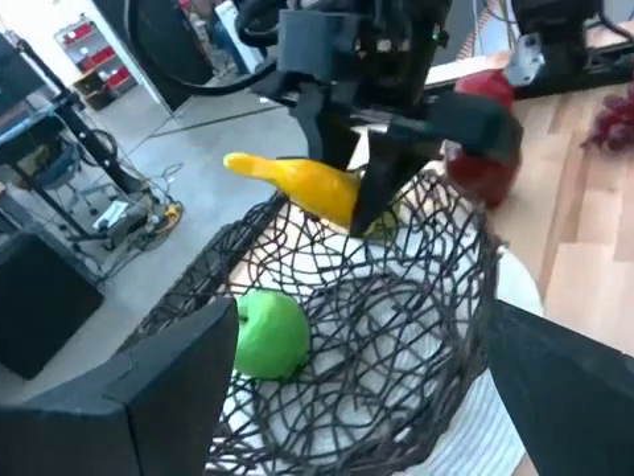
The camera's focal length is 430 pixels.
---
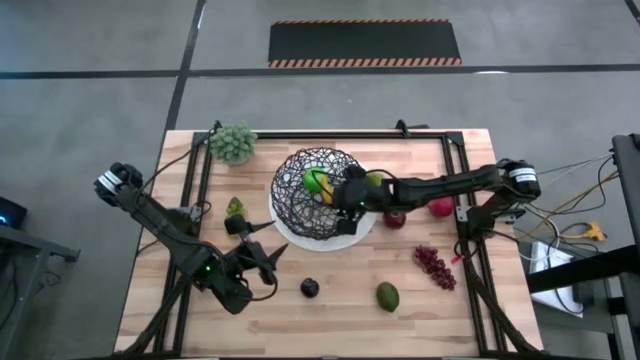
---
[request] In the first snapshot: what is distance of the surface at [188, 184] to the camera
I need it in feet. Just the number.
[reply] 11.6
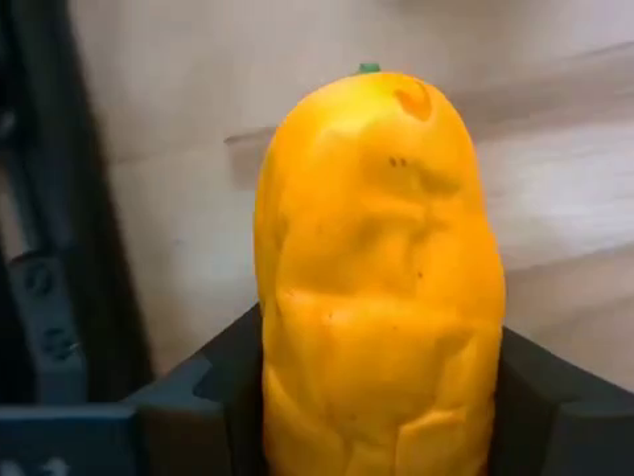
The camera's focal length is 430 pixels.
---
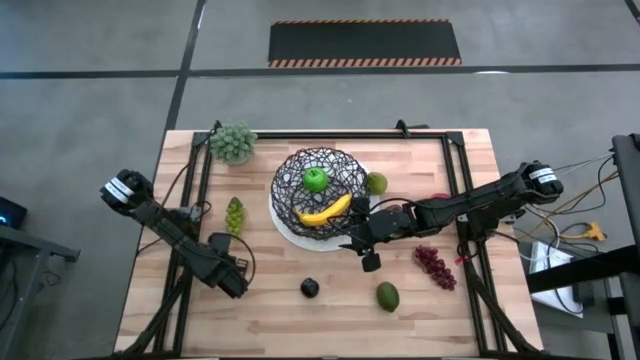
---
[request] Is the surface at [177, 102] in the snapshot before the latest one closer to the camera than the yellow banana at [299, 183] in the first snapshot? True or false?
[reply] True.
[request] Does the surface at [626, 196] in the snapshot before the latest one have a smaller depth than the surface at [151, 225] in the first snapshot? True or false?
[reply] True.
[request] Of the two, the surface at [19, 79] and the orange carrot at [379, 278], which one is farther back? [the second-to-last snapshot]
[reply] surface at [19, 79]
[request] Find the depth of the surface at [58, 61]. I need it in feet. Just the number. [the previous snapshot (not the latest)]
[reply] 0.4
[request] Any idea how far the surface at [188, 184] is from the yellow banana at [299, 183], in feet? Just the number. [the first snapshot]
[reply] 11.3
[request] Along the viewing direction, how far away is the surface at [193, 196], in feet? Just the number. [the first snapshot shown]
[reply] 10.8
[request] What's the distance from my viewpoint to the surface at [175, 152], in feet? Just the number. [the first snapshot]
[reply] 14.3
